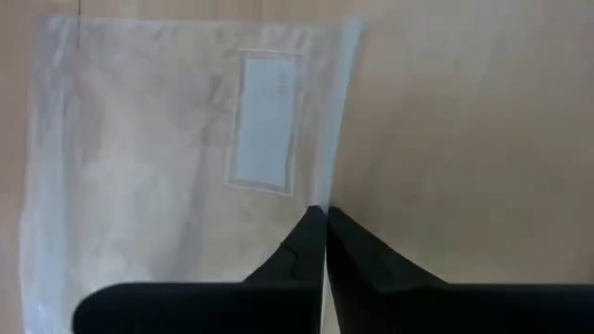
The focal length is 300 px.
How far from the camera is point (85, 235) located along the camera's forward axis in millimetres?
145

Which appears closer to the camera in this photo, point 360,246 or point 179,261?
point 360,246

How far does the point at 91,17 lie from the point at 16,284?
0.503ft

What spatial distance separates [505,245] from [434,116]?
0.045m

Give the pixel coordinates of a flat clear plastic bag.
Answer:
[186, 139]

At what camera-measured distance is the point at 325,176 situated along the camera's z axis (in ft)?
0.346

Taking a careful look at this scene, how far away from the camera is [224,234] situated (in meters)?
0.122

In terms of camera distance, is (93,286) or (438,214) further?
(93,286)

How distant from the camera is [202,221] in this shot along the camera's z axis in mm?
124

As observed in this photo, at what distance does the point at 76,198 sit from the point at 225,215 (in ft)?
0.267

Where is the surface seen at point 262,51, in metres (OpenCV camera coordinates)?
(-0.013, -0.042, 0.106)

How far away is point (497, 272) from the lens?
93mm

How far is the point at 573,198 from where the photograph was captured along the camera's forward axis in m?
0.084

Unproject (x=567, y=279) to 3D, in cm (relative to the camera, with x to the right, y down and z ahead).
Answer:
(7.9, 3.2, 8.7)

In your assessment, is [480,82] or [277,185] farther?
[277,185]

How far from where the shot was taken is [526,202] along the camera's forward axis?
0.088m

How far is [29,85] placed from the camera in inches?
5.72
